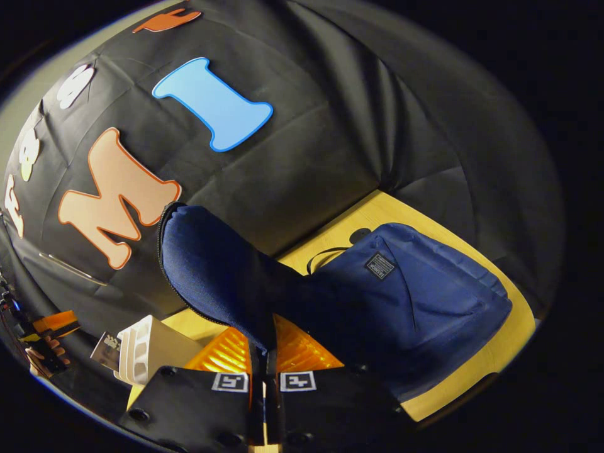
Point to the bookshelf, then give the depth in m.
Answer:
[149, 352], 0.236 m

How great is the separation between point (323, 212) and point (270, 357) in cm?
46.5

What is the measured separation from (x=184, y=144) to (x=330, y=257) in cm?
43.2

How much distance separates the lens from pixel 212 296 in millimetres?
93

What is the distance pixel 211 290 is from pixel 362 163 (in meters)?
0.499

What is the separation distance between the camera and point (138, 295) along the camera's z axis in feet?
1.633

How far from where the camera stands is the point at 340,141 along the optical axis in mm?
440

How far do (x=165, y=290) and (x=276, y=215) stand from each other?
0.463 meters

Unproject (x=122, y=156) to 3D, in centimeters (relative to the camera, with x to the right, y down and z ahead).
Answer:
(-40.3, -19.5, 30.0)

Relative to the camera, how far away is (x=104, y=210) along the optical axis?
1.064 feet

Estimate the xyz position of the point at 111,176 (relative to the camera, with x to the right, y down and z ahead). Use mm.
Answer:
(-445, -146, 304)

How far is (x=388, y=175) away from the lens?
53.0 centimetres

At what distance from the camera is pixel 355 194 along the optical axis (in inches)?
20.97

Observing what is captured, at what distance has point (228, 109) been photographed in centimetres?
34.3

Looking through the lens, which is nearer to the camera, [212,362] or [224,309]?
[212,362]

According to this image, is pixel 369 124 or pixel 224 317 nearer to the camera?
pixel 224 317

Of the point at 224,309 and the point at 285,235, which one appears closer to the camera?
the point at 224,309

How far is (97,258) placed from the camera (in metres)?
0.368
